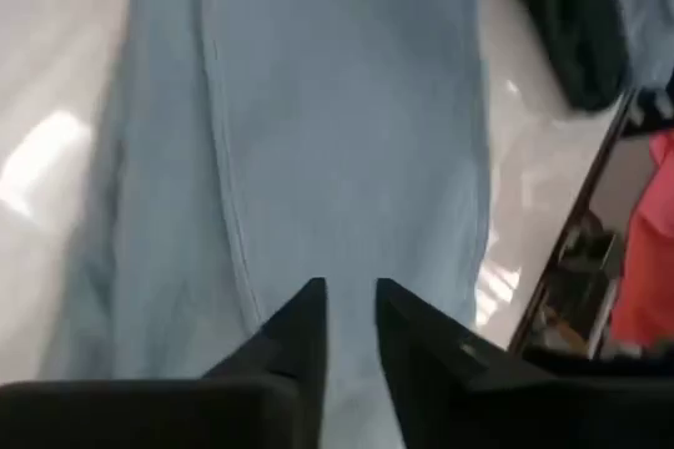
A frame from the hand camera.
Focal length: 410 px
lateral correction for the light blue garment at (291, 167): left
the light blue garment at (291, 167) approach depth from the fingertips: 19.2 centimetres
